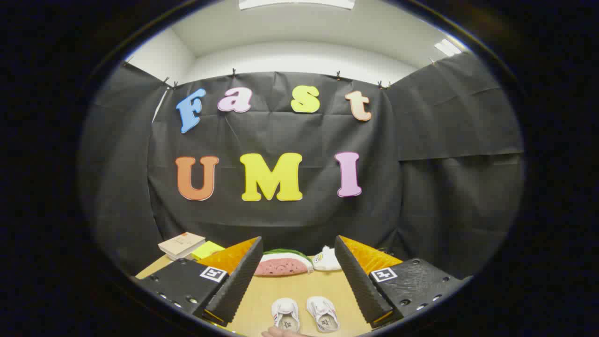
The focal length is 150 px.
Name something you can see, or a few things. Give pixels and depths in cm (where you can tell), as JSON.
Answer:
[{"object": "watermelon-slice plush", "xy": [284, 263], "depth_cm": 52.1}, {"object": "wooden table", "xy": [299, 285]}, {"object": "small white plush toy", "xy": [326, 259], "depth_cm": 56.3}]

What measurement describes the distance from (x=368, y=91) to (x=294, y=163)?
90.7 centimetres

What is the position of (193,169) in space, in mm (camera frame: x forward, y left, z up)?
(784, 710, 17)

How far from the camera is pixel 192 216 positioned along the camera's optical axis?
29.12 inches

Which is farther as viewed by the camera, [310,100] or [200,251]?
[310,100]

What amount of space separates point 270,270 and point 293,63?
1.564m

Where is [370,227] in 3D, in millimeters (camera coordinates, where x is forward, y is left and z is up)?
(891, -456, -440)

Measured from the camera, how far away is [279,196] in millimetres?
843

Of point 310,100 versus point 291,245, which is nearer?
point 291,245

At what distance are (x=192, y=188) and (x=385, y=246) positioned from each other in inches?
57.09

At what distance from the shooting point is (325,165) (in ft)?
2.944

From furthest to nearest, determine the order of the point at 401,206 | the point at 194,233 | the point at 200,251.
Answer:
the point at 401,206 > the point at 194,233 > the point at 200,251

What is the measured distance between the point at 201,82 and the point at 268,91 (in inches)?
24.77

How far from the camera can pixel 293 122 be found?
0.889m

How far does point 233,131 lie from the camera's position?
831 millimetres

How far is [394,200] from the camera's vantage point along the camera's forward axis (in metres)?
0.901

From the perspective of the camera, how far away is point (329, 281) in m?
0.482

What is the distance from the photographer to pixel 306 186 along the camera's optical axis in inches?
34.31
